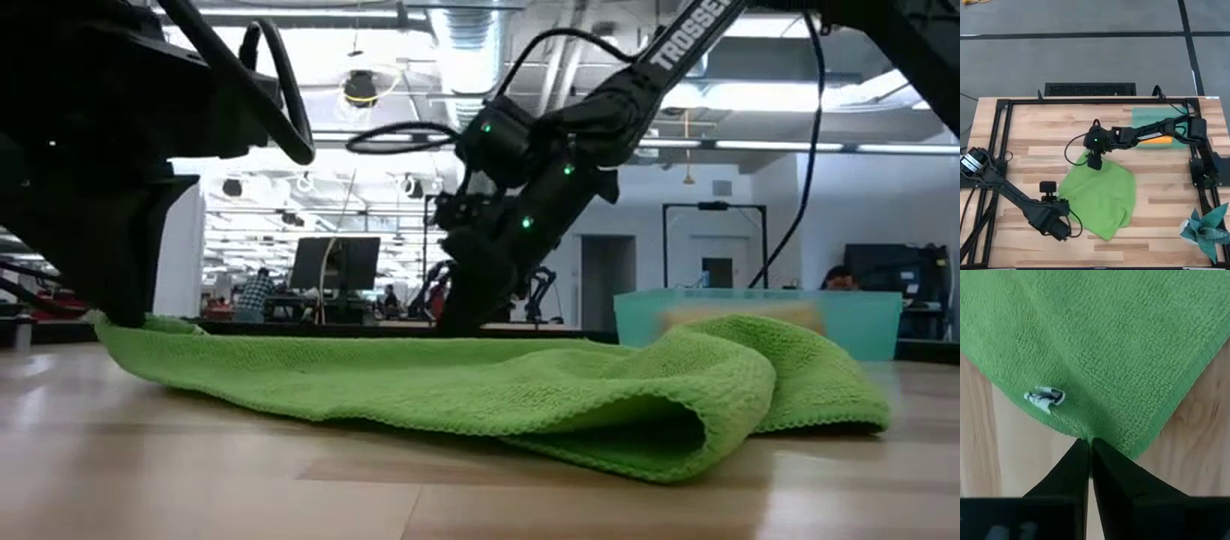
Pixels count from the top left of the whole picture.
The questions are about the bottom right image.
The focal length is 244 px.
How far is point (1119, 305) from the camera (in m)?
0.107
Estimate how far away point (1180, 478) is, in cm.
12.4
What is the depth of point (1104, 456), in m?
0.085
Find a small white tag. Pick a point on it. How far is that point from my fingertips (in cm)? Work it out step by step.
Where the fingertips would meet: at (1088, 449), depth ≈ 11.0 cm
Small white tag: at (1045, 398), depth ≈ 13.0 cm
Ahead = object depth - fingertip depth = 13.0 - 11.0 = 2.0 cm
Right of the fingertips ≈ -2.1 cm
Down from the fingertips ≈ -2.4 cm
Distance = √(ahead² + right² + down²) = √(2.0² + (-2.1)² + (-2.4)²) = 3.8 cm
